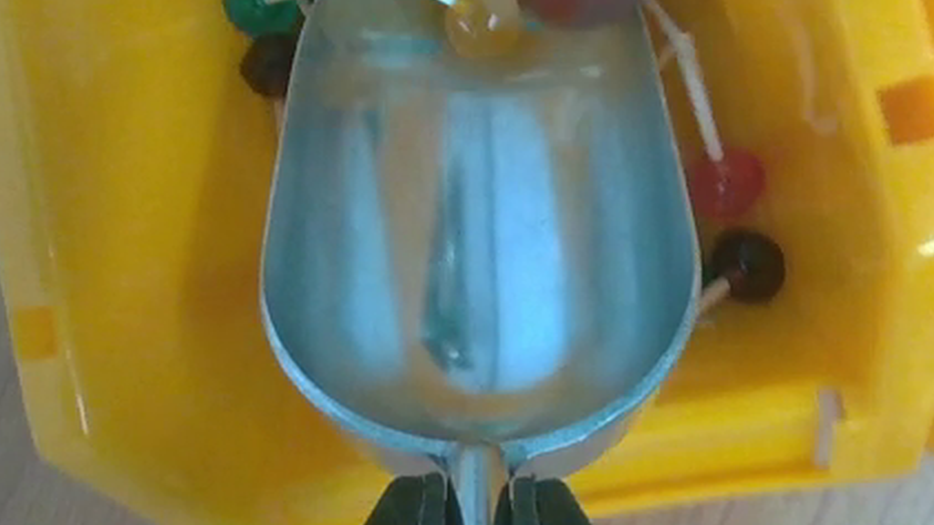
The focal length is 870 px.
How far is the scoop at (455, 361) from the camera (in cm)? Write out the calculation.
Physical size ~ 5.2 cm
Edge pixels: (268, 332), (649, 392)
Size in the image = sqrt((649 - 268)**2 + (392 - 332)**2) = 386 px
Distance = focal length * physical size / size in the image = 870 * 5.2 / 386 = 11.7 cm
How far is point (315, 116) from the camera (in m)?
0.146
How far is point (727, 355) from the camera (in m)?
0.140
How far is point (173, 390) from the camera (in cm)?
13.4
